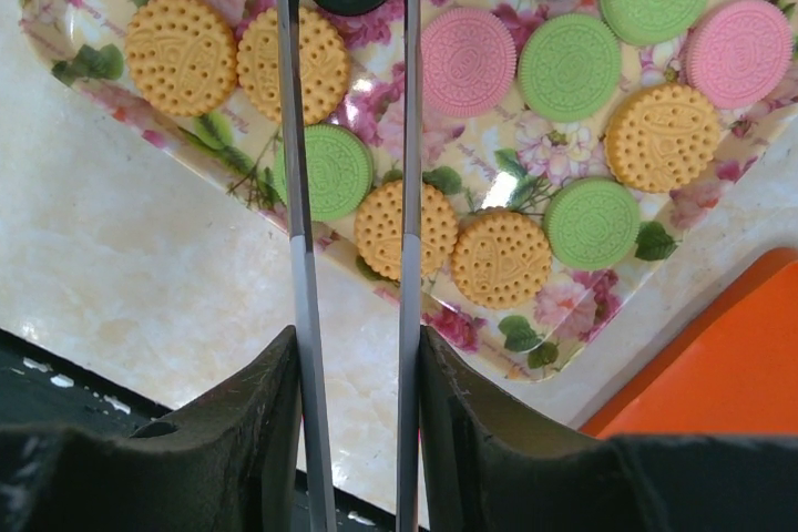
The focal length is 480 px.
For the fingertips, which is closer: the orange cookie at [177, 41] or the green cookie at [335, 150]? green cookie
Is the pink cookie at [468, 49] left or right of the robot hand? right
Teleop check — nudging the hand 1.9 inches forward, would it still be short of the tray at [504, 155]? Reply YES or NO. YES
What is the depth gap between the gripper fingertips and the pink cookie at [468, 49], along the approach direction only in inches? 4.9
